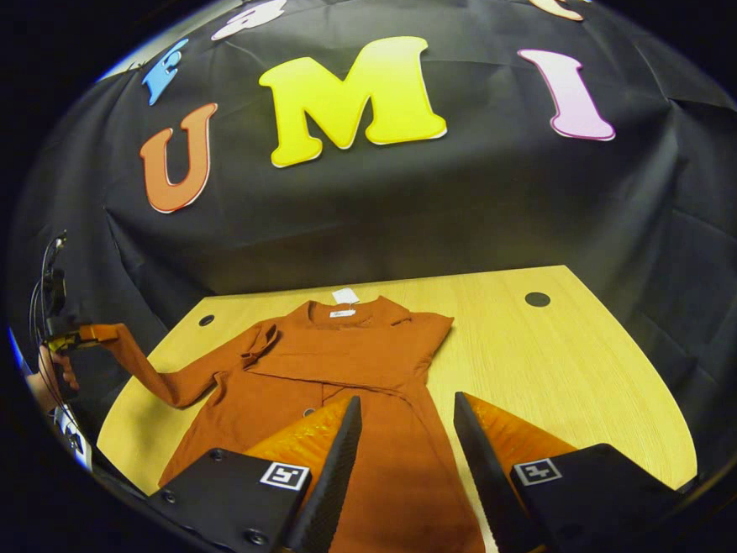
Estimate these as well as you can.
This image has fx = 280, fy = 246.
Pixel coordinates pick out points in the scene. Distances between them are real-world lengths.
| est. distance point x=510, y=115 to point x=507, y=116 | 0.8 cm |
| 3D distance between point x=557, y=409 and point x=439, y=360 | 20.4 cm |
| range to point x=439, y=360 | 39.6 cm |
| range point x=517, y=274 to point x=407, y=494 | 57.7 cm |
| depth to point x=517, y=274 | 58.4 cm |
| range to point x=407, y=494 | 19.0 cm |
| foreground pick, point x=510, y=115 vs point x=557, y=409 | Point x=557, y=409 |
